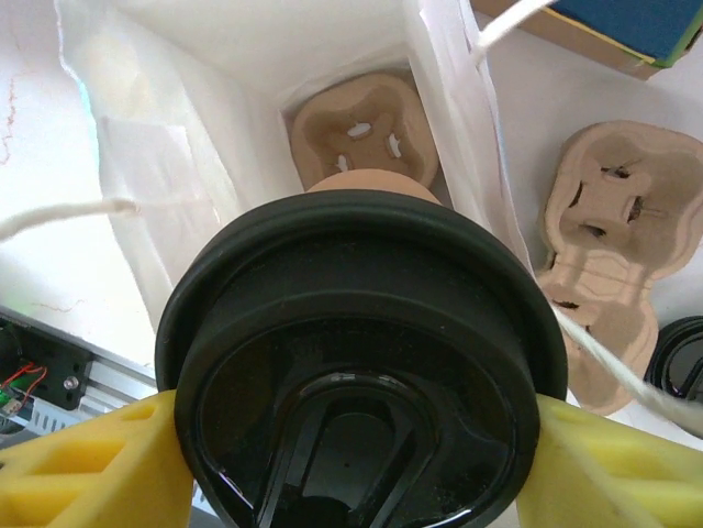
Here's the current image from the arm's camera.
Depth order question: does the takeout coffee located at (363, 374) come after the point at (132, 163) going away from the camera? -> No.
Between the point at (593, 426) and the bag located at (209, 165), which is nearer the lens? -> The point at (593, 426).
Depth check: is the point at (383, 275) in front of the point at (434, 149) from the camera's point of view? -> Yes.
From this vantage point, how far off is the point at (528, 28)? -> Approximately 339 millimeters.
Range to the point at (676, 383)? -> Approximately 339 millimeters.
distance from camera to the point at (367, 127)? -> Approximately 375 millimeters.
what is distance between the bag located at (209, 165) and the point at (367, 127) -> Approximately 210 millimeters.
